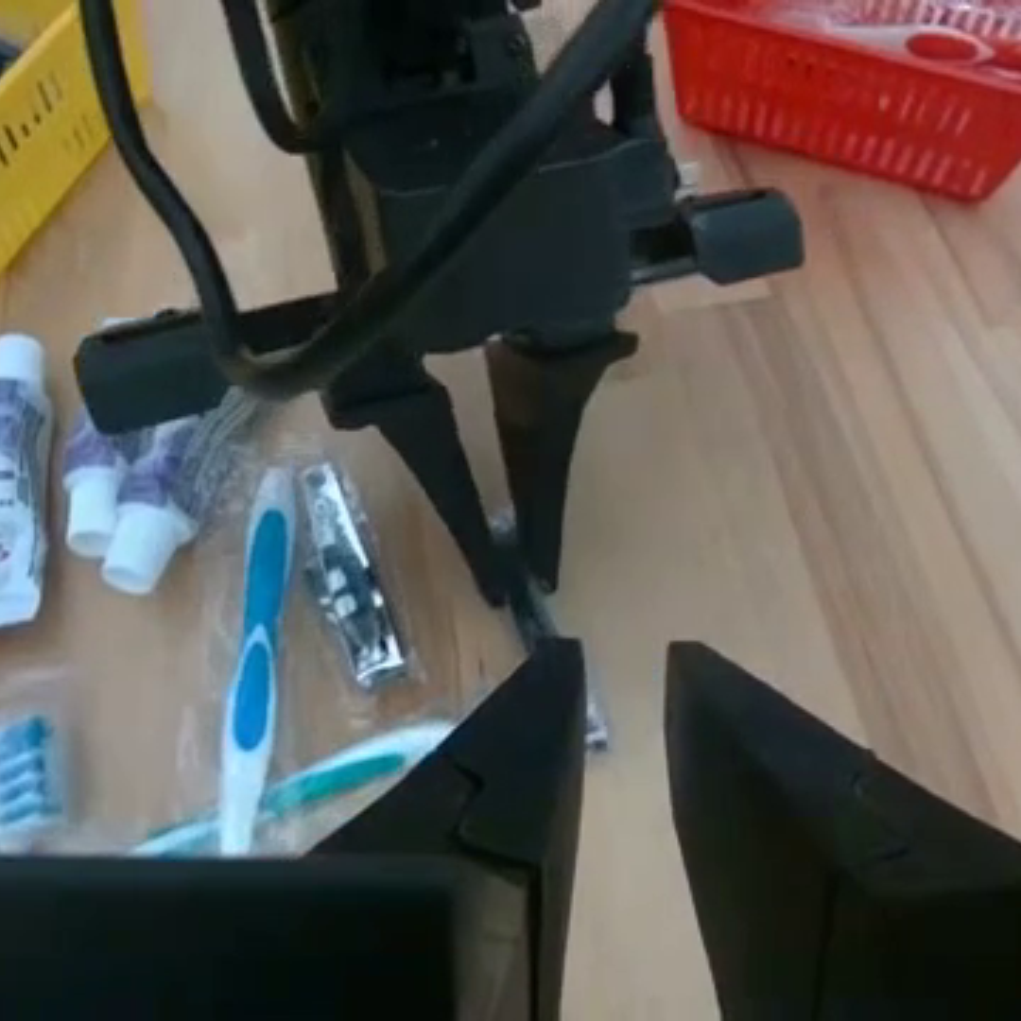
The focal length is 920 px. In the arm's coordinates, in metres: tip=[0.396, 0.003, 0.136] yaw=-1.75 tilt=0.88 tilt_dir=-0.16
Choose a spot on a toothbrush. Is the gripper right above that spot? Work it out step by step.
Toothbrush: pixel (250, 724)
Going straight down, the gripper lands at: (611, 871)
Gap right in the image ≈ -0.095 m
Gap up in the image ≈ 0.035 m
Image right, in the arm's axes = (cos(yaw), sin(yaw)) = (cos(-1.75), sin(-1.75)) = (-0.178, -0.984)
Image up, in the arm's axes = (-sin(yaw), cos(yaw)) = (0.984, -0.178)
Move = gap right × image right + gap up × image up = -0.095 × (-0.178, -0.984) + 0.035 × (0.984, -0.178) = (0.051, 0.087) m
New position = tip + move = (0.396, 0.003) + (0.051, 0.087) = (0.447, 0.090) m
Distance to move = √(0.051² + 0.087²) = 0.101 m
Lined up (within 0.02 m)? 0.101 ≥ 0.02, so no
